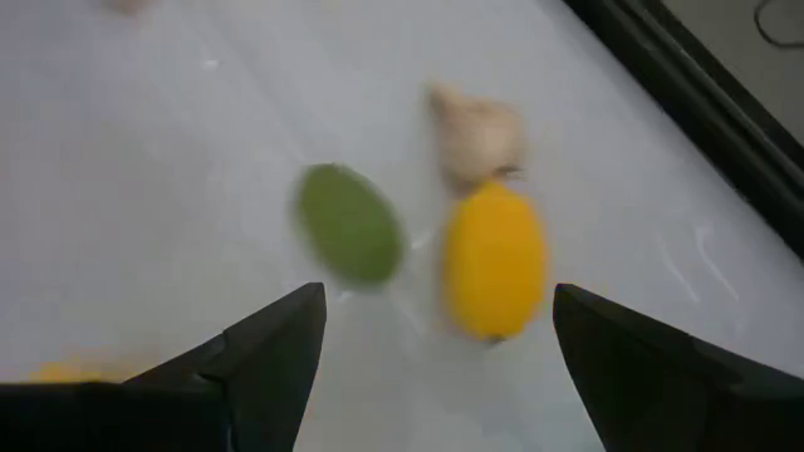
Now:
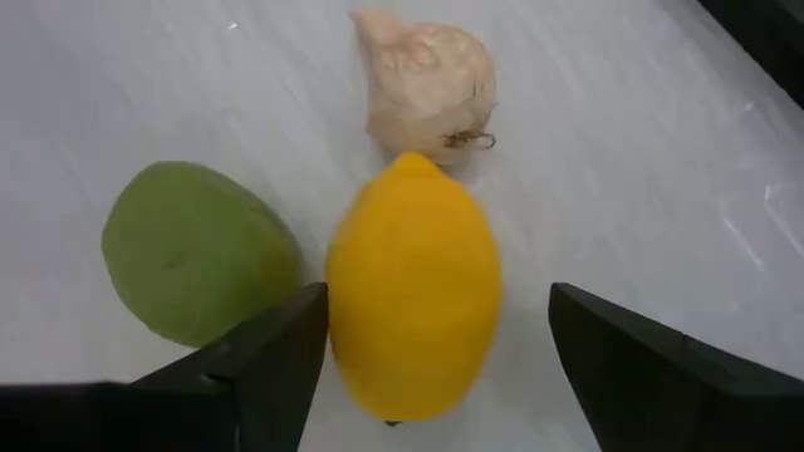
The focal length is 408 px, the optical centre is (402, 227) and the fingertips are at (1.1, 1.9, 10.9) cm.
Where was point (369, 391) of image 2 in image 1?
[471, 317]
